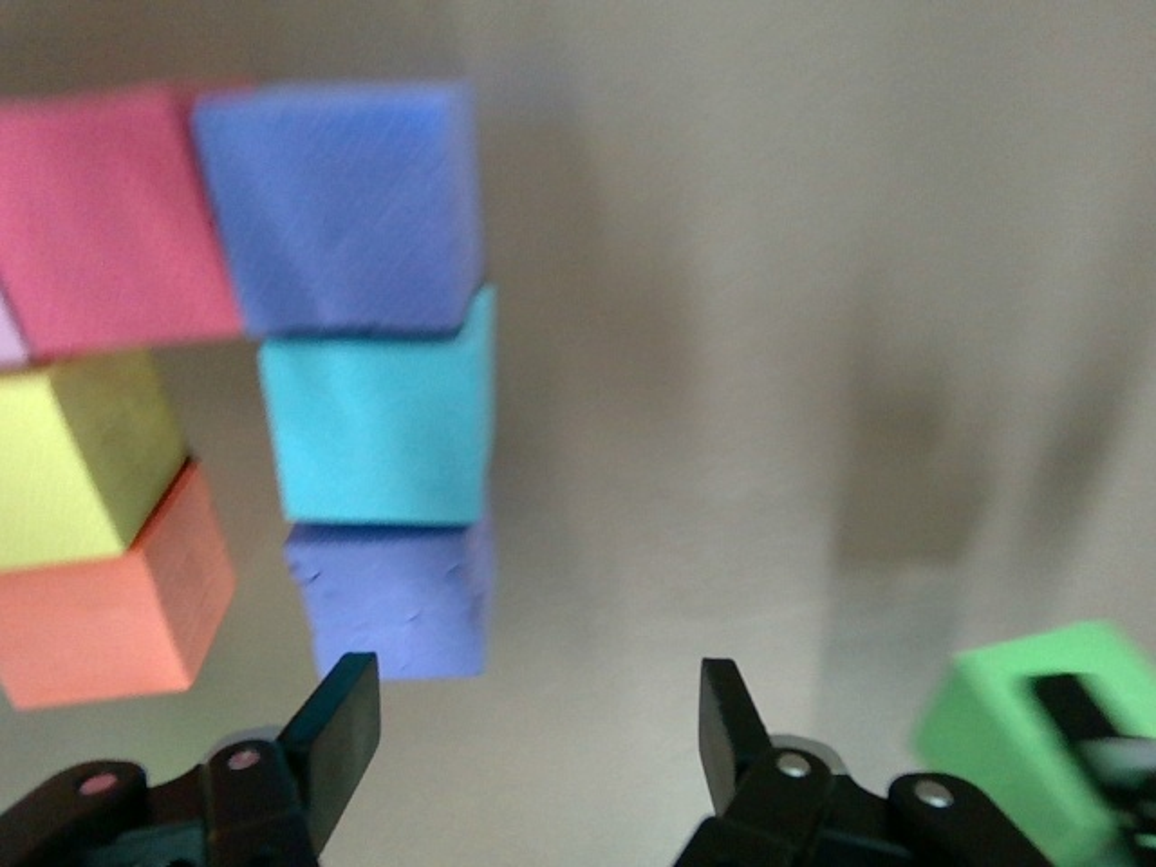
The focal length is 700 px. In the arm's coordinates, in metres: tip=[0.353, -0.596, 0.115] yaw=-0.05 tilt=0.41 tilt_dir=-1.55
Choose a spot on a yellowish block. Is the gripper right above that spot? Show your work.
Yellowish block: pixel (91, 434)
Spot straight below the gripper: (544, 448)
Offset right in the image: about -0.134 m
Offset up in the image: about 0.038 m
Image right, in the arm's axes = (cos(yaw), sin(yaw)) = (cos(-0.05), sin(-0.05)) = (0.999, -0.050)
Image up, in the arm's axes = (-sin(yaw), cos(yaw)) = (0.050, 0.999)
Move = offset right * image right + offset up * image up = -0.134 * (0.999, -0.050) + 0.038 * (0.050, 0.999) = (-0.132, 0.045) m
Goal = tip + move = (0.353, -0.596) + (-0.132, 0.045) = (0.221, -0.551) m
Length of the move = sqrt((-0.132)^2 + 0.045^2) = 0.139 m
Lined up (within 0.02 m)? 0.139 >= 0.02, so no
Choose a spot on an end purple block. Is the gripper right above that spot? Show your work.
End purple block: pixel (403, 595)
Spot straight below the gripper: (544, 448)
Offset right in the image: about -0.048 m
Offset up in the image: about -0.023 m
Image right, in the arm's axes = (cos(yaw), sin(yaw)) = (cos(-0.05), sin(-0.05)) = (0.999, -0.050)
Image up, in the arm's axes = (-sin(yaw), cos(yaw)) = (0.050, 0.999)
Move = offset right * image right + offset up * image up = -0.048 * (0.999, -0.050) + (-0.023) * (0.050, 0.999) = (-0.049, -0.021) m
Goal = tip + move = (0.353, -0.596) + (-0.049, -0.021) = (0.304, -0.617) m
Length of the move = sqrt((-0.049)^2 + (-0.021)^2) = 0.053 m
Lined up (within 0.02 m)? 0.053 >= 0.02, so no
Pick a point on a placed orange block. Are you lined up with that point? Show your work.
Placed orange block: pixel (118, 627)
Spot straight below the gripper: (544, 448)
Offset right in the image: about -0.145 m
Offset up in the image: about -0.031 m
Image right, in the arm's axes = (cos(yaw), sin(yaw)) = (cos(-0.05), sin(-0.05)) = (0.999, -0.050)
Image up, in the arm's axes = (-sin(yaw), cos(yaw)) = (0.050, 0.999)
Move = offset right * image right + offset up * image up = -0.145 * (0.999, -0.050) + (-0.031) * (0.050, 0.999) = (-0.146, -0.024) m
Goal = tip + move = (0.353, -0.596) + (-0.146, -0.024) = (0.207, -0.620) m
Length of the move = sqrt((-0.146)^2 + (-0.024)^2) = 0.148 m
Lined up (within 0.02 m)? 0.148 >= 0.02, so no
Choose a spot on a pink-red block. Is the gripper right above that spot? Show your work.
Pink-red block: pixel (111, 251)
Spot straight below the gripper: (544, 448)
Offset right in the image: about -0.106 m
Offset up in the image: about 0.094 m
Image right, in the arm's axes = (cos(yaw), sin(yaw)) = (cos(-0.05), sin(-0.05)) = (0.999, -0.050)
Image up, in the arm's axes = (-sin(yaw), cos(yaw)) = (0.050, 0.999)
Move = offset right * image right + offset up * image up = -0.106 * (0.999, -0.050) + 0.094 * (0.050, 0.999) = (-0.101, 0.099) m
Goal = tip + move = (0.353, -0.596) + (-0.101, 0.099) = (0.252, -0.497) m
Length of the move = sqrt((-0.101)^2 + 0.099^2) = 0.141 m
Lined up (within 0.02 m)? 0.141 >= 0.02, so no
